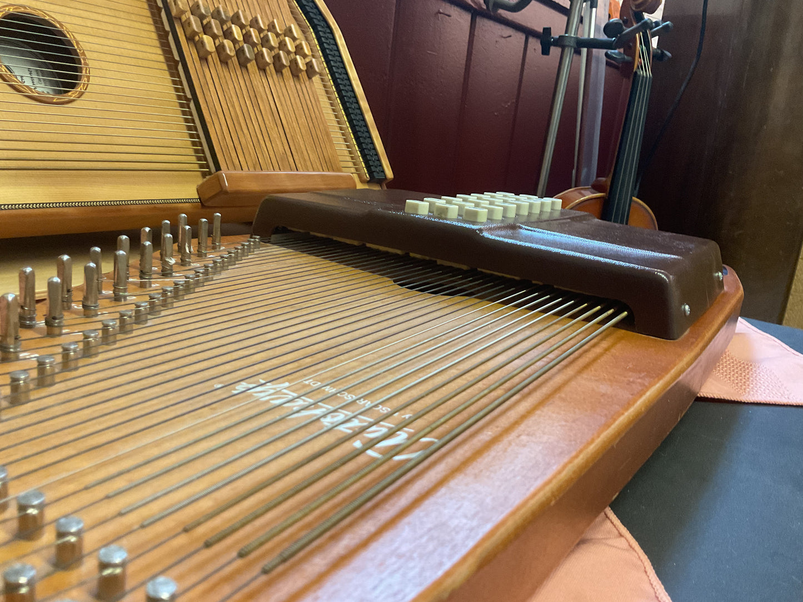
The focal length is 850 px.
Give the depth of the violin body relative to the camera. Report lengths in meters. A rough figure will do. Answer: roughly 1.3 meters
